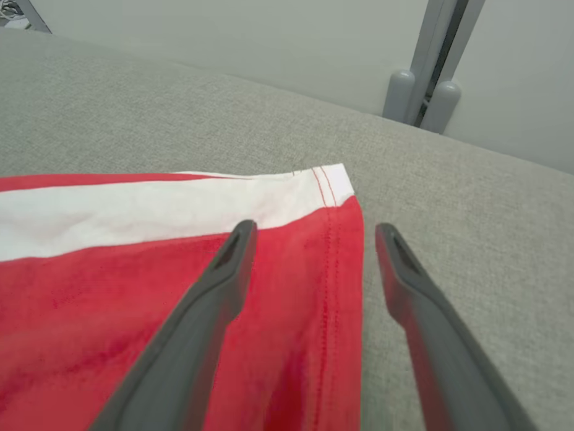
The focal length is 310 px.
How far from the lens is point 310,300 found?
0.478ft

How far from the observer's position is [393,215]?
0.573 feet

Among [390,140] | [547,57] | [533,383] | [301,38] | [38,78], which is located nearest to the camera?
[533,383]

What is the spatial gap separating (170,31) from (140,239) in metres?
0.623

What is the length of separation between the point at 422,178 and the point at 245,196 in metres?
0.116

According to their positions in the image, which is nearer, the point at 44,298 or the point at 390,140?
the point at 44,298

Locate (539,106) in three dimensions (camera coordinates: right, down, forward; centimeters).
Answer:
(35.6, -15.5, 38.3)

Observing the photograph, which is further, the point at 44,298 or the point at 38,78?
the point at 38,78

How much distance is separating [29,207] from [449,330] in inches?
8.69

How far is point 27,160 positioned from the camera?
0.225m

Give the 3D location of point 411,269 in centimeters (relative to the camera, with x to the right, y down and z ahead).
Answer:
(3.5, 1.5, 8.2)

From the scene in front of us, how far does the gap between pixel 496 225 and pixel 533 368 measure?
0.260 ft

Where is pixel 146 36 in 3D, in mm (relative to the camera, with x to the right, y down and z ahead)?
(-304, -388, 677)

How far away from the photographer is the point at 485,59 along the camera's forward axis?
1.242 ft

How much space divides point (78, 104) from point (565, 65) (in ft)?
1.753

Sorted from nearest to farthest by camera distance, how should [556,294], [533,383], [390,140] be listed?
[533,383]
[556,294]
[390,140]

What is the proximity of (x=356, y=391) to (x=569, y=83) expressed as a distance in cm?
47.2

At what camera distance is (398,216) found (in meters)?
0.174

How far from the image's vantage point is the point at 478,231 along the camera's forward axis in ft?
0.543

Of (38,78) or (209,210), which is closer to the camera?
(209,210)

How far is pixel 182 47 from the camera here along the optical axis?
645 millimetres

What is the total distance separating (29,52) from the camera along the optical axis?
0.329 metres

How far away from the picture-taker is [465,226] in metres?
0.168
